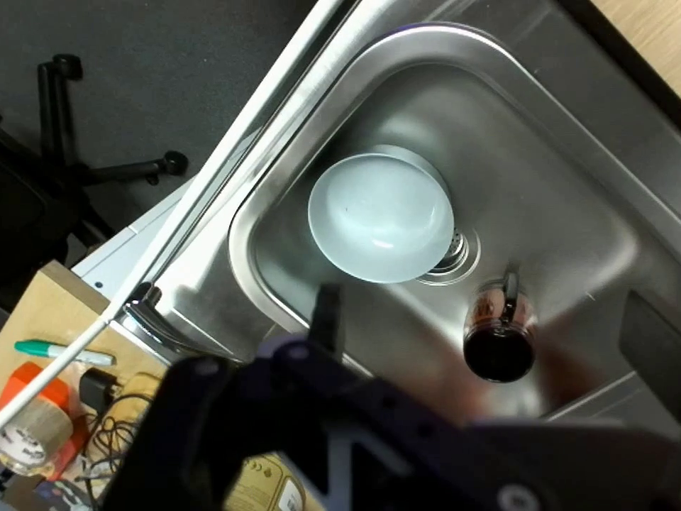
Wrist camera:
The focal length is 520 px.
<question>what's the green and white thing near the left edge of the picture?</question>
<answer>it looks like a marker pen.</answer>
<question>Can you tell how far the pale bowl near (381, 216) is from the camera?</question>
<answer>69.1 cm from the camera.</answer>
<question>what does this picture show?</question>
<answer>it's a view from above of a metal sink with dishes in it, a cluttered wooden surface to one side and a dark gripper in the foreground.</answer>
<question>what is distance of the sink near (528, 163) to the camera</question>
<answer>Roughly 60.9 cm.</answer>
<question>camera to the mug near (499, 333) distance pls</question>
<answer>The camera is 62.2 cm from the mug near (499, 333).</answer>
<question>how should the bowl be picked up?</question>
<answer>grip it gently by the rim and keep it level in case there's liquid in it.</answer>
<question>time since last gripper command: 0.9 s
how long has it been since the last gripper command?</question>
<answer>it's been 0.9 s.</answer>
